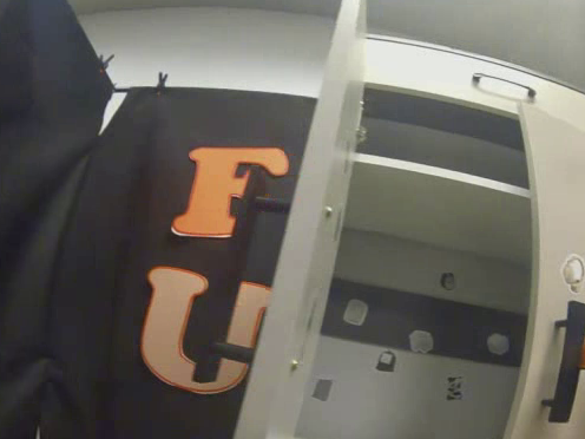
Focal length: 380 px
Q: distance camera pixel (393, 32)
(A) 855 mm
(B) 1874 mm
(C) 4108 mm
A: B
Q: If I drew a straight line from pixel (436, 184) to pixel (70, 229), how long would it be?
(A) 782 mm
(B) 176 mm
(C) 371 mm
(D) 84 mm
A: A
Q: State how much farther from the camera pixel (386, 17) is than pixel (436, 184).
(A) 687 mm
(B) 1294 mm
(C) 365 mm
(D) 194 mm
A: B
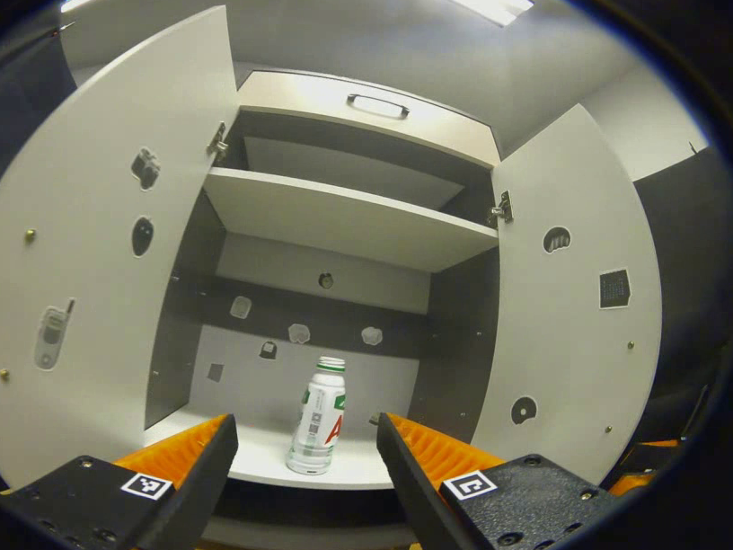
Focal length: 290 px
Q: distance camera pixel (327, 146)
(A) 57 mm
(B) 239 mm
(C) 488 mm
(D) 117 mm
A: C
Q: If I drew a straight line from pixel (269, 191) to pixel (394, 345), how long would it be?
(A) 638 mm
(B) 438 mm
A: B
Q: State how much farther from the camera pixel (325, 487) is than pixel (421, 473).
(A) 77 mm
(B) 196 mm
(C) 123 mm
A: B
